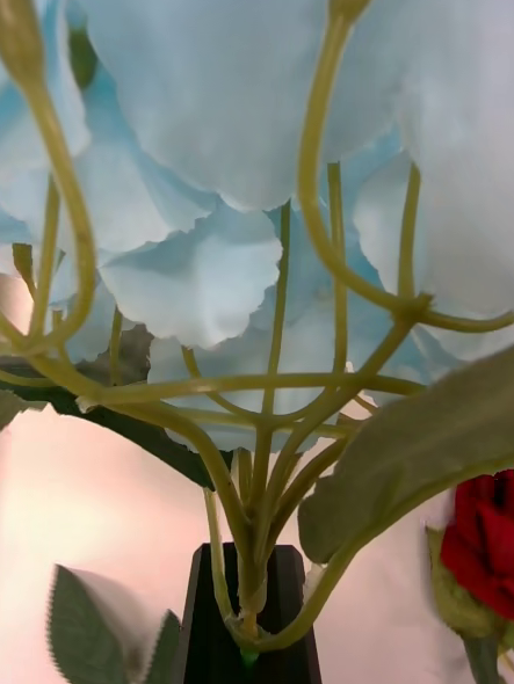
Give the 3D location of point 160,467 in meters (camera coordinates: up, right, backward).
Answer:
(-0.066, -0.050, -0.239)

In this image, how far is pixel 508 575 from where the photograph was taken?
0.731 ft

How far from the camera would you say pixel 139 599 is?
0.242m

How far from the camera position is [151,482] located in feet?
0.783

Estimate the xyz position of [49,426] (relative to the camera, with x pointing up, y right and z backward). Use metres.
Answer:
(-0.043, -0.105, -0.229)

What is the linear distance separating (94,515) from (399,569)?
0.172m

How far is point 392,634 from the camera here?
264mm

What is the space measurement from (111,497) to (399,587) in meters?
0.170

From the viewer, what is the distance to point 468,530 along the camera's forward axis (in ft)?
0.798

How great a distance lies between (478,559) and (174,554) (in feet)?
0.519

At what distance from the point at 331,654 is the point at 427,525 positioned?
9.1 centimetres

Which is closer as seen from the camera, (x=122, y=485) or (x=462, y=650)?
(x=122, y=485)

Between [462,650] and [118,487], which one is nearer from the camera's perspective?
[118,487]

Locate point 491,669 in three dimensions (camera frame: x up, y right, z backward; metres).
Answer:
(-0.172, 0.123, -0.242)

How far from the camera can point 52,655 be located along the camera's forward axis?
0.769 ft

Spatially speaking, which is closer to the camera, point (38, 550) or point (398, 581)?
point (38, 550)

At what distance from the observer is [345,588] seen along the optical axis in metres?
0.258

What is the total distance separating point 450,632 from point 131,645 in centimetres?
18.2

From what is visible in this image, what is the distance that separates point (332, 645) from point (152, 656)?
0.326ft

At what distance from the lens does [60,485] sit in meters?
0.232

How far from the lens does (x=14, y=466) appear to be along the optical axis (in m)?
0.228
